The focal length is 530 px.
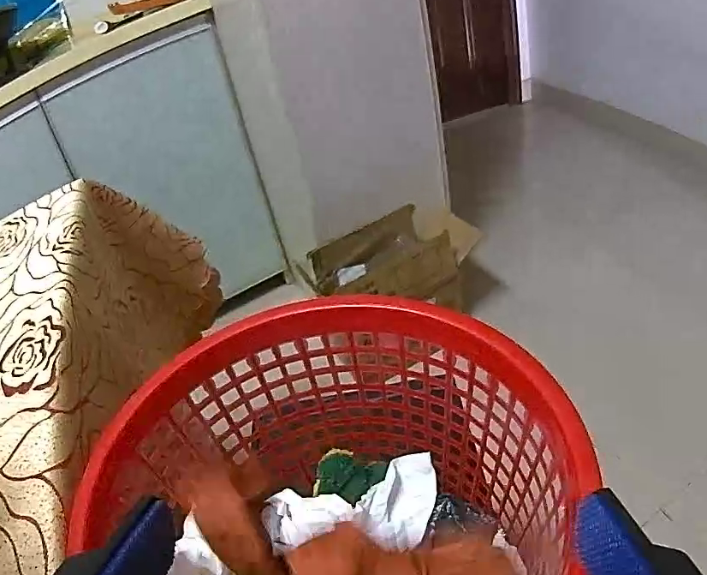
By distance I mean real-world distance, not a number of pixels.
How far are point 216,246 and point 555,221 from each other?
917 mm

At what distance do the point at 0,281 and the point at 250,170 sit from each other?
0.863 metres

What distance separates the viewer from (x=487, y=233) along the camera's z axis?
55.90 inches

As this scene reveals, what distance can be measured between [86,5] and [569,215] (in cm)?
152.8

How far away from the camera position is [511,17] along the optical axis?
1955 millimetres

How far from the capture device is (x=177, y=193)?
43.87 inches

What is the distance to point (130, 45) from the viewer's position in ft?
2.989

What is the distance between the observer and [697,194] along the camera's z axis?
4.672 feet

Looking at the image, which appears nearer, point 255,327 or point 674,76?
point 255,327

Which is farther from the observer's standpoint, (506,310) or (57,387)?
(506,310)

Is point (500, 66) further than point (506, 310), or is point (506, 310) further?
point (500, 66)

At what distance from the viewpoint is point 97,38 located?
0.868 meters

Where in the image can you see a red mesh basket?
(347,326)

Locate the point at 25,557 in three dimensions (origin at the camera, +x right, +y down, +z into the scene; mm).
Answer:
(-135, 103, 162)

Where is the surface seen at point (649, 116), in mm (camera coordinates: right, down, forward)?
(1084, -676, 1681)

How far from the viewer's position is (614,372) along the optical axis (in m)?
0.977

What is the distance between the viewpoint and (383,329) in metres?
0.246

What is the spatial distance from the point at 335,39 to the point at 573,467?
84.3cm
